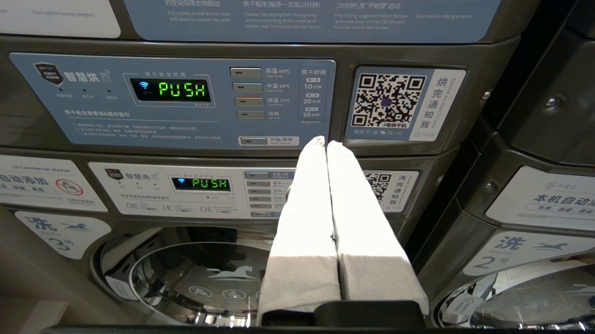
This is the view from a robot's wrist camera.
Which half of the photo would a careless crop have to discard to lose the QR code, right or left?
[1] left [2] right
[2]
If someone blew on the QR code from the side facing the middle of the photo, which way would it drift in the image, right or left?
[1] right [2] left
[1]
